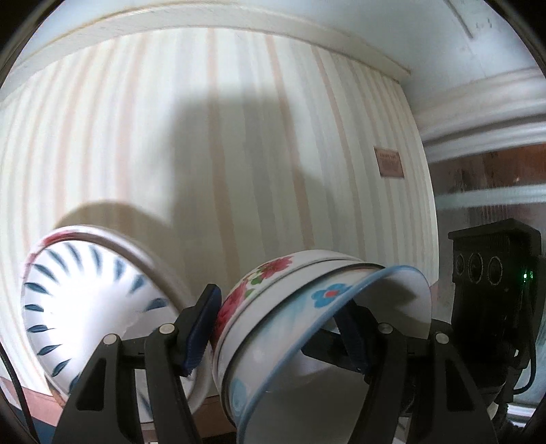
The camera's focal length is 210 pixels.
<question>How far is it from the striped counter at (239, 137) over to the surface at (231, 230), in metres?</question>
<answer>Just about 0.095 m.</answer>
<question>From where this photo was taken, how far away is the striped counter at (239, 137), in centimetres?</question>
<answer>It's roughly 19.5 cm from the lens.</answer>
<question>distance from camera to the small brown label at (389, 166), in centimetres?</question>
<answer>Looks like 29.0 cm.</answer>
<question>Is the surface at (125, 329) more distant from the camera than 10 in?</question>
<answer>Nope</answer>
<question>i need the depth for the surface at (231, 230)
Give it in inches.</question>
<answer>I'd estimate 7.6 in.</answer>
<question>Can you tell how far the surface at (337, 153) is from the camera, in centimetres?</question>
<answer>It's about 24.5 cm away.</answer>
